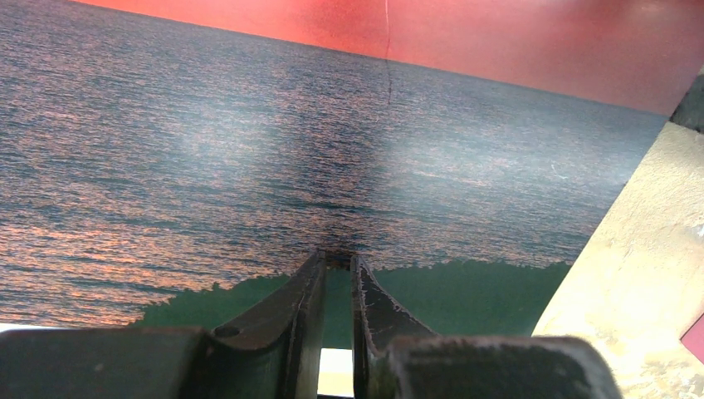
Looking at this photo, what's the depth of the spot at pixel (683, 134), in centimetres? 13.4
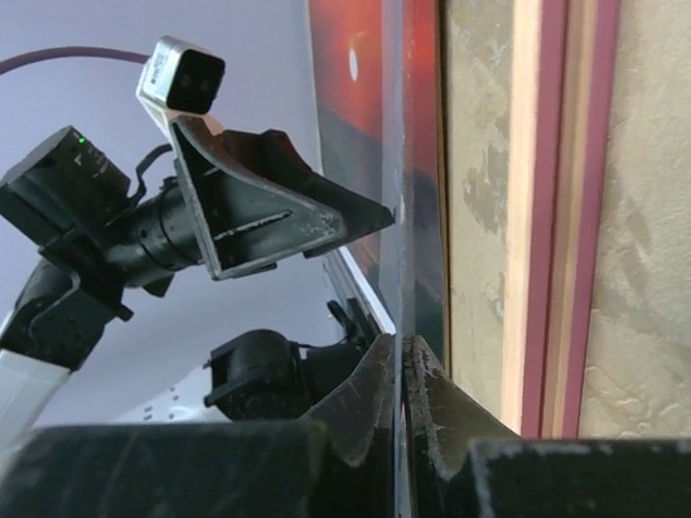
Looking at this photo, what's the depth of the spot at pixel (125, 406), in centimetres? 84.6
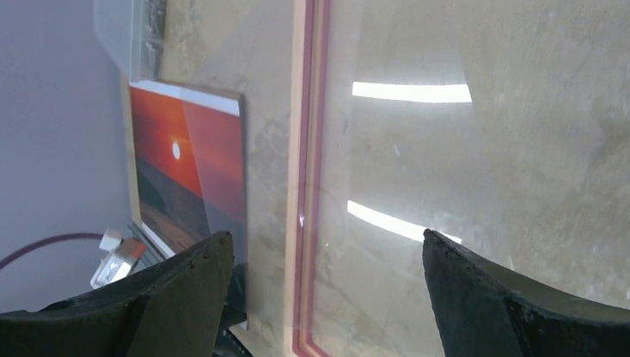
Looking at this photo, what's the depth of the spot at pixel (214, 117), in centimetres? 45.6
